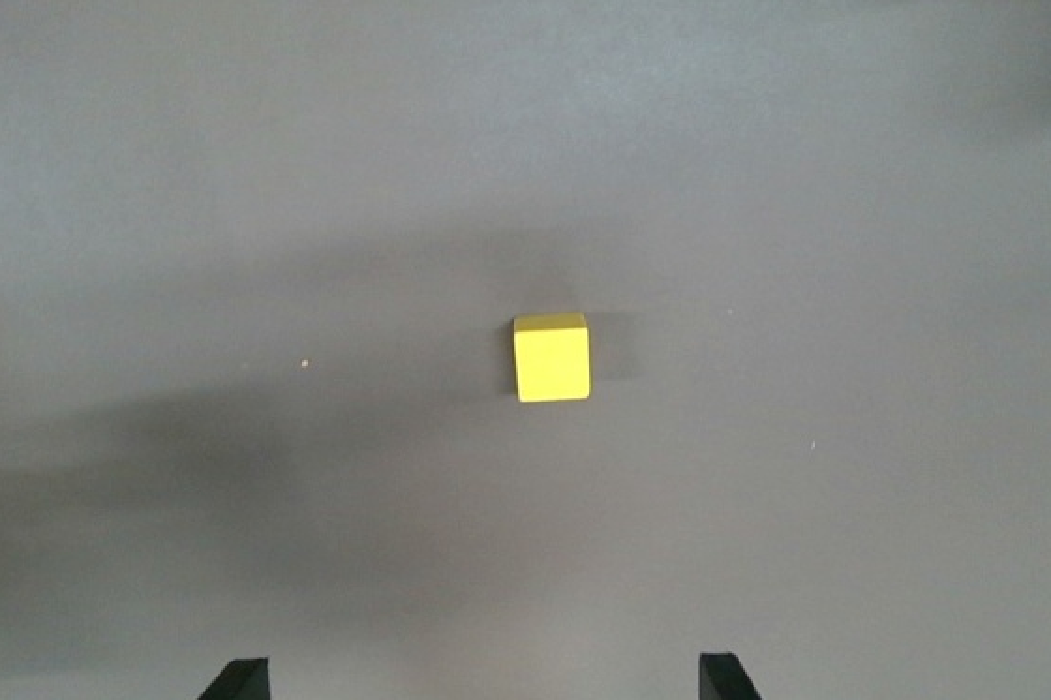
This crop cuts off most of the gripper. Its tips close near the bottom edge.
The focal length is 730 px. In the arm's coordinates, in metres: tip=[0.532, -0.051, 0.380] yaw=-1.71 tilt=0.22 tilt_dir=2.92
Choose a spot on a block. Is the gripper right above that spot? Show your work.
Block: pixel (548, 355)
Where the gripper would land: (520, 322)
Offset right in the image ≈ 0.020 m
Offset up in the image ≈ -0.018 m
Image right, in the arm's axes = (cos(yaw), sin(yaw)) = (cos(-1.71), sin(-1.71)) = (-0.139, -0.990)
Image up, in the arm's axes = (-sin(yaw), cos(yaw)) = (0.990, -0.139)
Move = offset right · image right + offset up · image up = 0.020 · (-0.139, -0.990) + (-0.018) · (0.990, -0.139) = (-0.021, -0.017) m
New position = tip + move = (0.532, -0.051) + (-0.021, -0.017) = (0.511, -0.068) m
Distance to move = √((-0.021)² + (-0.017)²) = 0.027 m
Lined up (within 0.02 m)? 0.027 ≥ 0.02, so no
